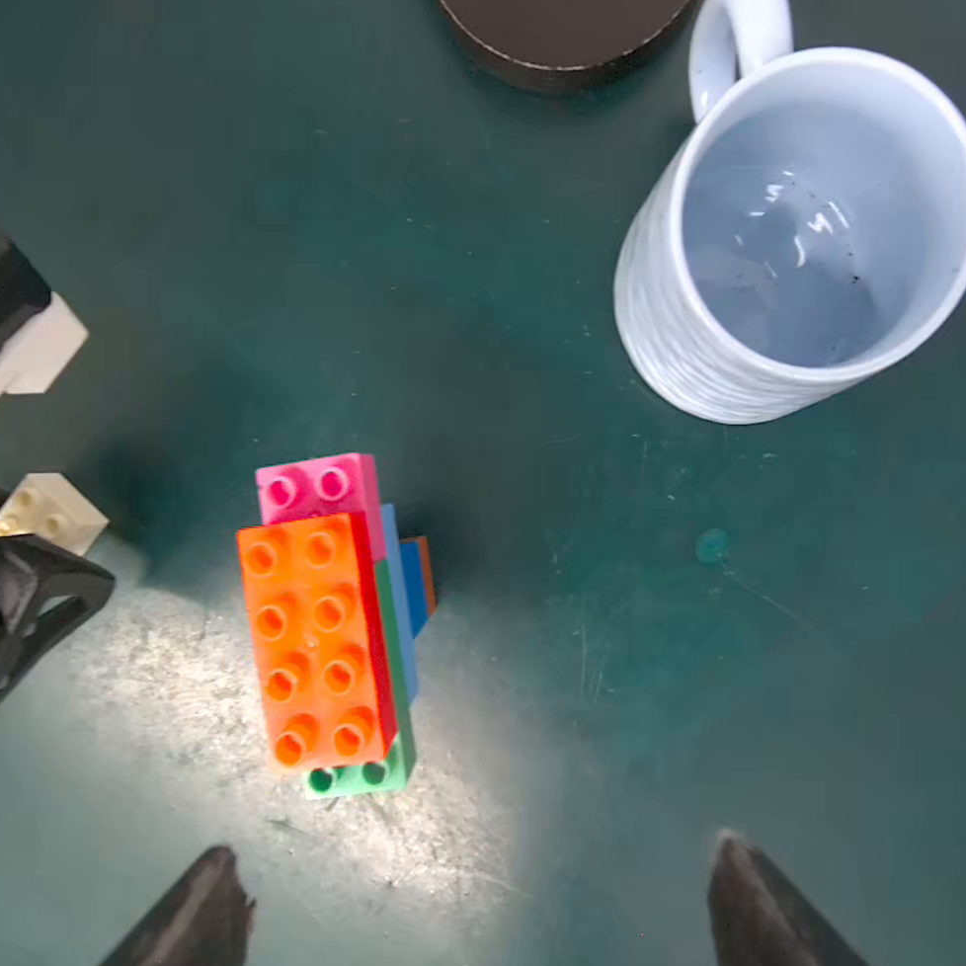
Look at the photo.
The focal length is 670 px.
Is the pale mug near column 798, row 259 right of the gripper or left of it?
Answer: Right
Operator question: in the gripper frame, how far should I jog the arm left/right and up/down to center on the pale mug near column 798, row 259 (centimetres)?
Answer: 13.9 centimetres to the right, then 5.2 centimetres up
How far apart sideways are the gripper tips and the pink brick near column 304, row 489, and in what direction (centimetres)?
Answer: 4.8 centimetres to the left
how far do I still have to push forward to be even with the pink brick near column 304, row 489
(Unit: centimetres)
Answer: Approx. 11.9 centimetres
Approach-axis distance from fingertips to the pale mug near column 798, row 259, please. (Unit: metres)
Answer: Approx. 0.229 metres
